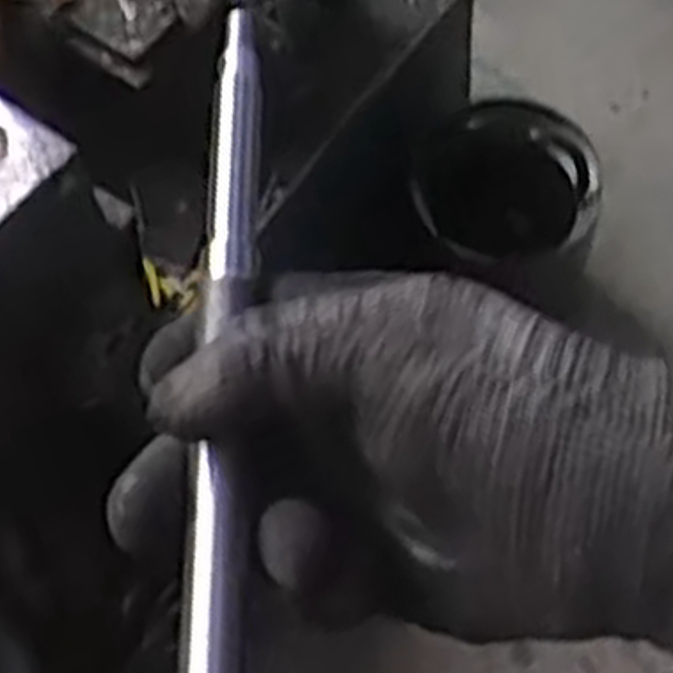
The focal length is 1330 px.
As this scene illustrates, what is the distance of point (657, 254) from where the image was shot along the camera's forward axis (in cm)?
99.0

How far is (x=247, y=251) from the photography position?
0.374 meters

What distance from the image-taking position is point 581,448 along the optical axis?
30.2cm

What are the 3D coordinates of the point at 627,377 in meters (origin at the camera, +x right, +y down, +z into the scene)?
(0.069, 0.010, 0.312)

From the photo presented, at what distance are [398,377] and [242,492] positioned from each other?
6.3 centimetres

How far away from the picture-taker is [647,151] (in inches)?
39.95

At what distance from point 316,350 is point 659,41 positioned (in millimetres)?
828

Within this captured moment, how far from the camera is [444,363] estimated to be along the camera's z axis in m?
0.303

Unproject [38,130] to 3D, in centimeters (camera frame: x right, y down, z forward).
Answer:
(-11.4, -7.9, 51.6)

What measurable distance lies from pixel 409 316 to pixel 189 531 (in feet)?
0.264

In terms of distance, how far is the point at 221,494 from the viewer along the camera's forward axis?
34.3 cm

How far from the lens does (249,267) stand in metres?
0.372

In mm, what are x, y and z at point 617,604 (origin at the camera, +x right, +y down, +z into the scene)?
(65, 62, 311)

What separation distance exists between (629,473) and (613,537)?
0.015 metres

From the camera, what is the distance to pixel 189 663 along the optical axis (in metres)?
0.326

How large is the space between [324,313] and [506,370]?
0.047 meters

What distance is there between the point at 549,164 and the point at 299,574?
0.547 meters

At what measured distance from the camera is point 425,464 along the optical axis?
30.8cm
